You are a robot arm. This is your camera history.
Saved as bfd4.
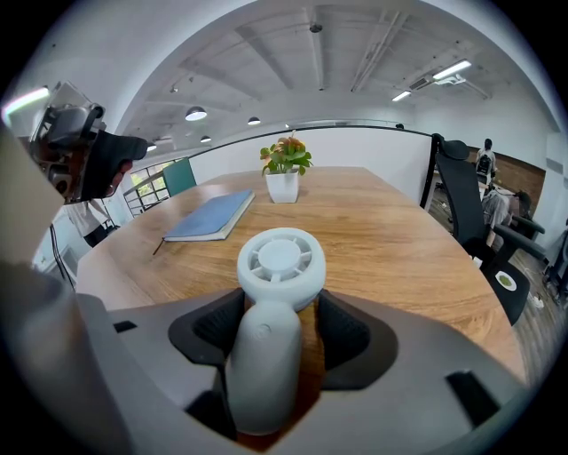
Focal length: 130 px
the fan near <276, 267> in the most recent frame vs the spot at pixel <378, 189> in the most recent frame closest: The fan near <276, 267> in the most recent frame
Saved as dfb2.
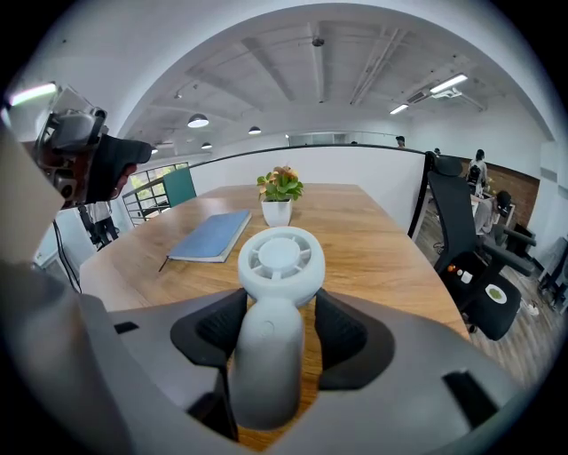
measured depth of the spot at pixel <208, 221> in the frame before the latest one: 0.24 metres
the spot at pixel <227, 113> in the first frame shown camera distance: 4.88 metres
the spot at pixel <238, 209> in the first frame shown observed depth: 0.27 metres
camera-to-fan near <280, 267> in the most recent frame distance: 0.09 metres
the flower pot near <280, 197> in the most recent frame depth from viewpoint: 0.29 metres
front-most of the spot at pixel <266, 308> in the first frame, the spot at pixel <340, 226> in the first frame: The spot at pixel <266, 308> in the first frame
